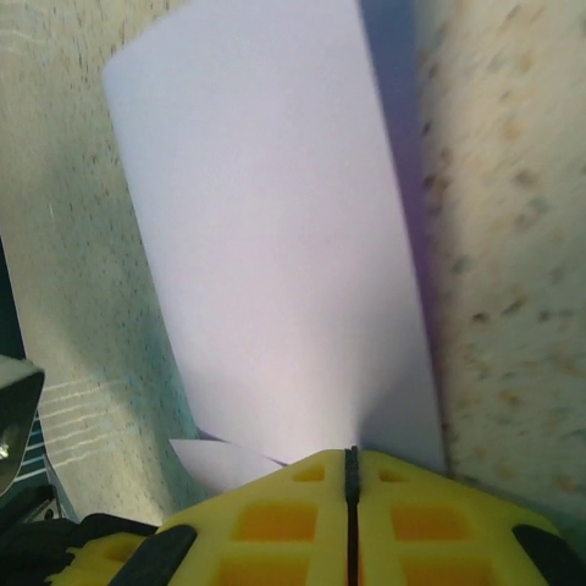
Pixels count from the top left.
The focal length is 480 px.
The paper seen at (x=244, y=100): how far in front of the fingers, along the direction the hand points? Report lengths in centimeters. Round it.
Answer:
3
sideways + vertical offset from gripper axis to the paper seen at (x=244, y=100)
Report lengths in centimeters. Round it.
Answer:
left: 2 and up: 7
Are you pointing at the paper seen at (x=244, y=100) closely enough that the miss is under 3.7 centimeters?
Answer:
no
